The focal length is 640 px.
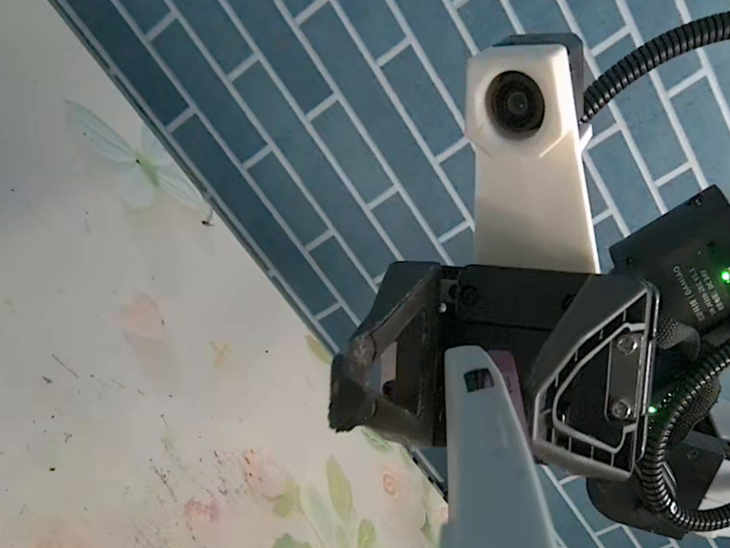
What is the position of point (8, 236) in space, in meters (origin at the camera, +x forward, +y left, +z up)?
(0.429, 0.199, 0.017)

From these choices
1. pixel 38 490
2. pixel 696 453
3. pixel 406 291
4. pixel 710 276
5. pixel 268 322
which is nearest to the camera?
pixel 406 291

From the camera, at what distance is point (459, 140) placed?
0.602m

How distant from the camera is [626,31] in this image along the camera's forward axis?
53.0 centimetres

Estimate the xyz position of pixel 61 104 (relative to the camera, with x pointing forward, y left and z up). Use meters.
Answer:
(0.524, 0.205, 0.107)

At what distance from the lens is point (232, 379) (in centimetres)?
51.4

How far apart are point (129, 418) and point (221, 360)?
3.89 inches

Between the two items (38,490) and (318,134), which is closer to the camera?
(38,490)

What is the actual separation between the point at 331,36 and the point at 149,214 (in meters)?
0.209

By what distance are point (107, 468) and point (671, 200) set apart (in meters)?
0.493

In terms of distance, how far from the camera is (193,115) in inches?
25.89

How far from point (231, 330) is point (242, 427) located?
3.13 inches

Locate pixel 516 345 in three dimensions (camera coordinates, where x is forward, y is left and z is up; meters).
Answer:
(0.207, -0.051, -0.023)

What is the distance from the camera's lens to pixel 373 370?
0.174 m

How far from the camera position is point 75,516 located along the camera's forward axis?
1.205 feet

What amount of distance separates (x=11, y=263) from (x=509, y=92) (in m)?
0.329

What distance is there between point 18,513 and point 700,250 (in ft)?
1.127

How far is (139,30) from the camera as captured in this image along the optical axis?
0.640 meters

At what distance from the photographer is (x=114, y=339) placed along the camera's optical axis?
44.9 centimetres

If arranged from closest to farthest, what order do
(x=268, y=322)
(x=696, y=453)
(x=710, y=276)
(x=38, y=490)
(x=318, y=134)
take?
1. (x=710, y=276)
2. (x=696, y=453)
3. (x=38, y=490)
4. (x=268, y=322)
5. (x=318, y=134)

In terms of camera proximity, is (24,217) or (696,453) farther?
(24,217)

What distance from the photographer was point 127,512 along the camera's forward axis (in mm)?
391

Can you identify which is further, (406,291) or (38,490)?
(38,490)
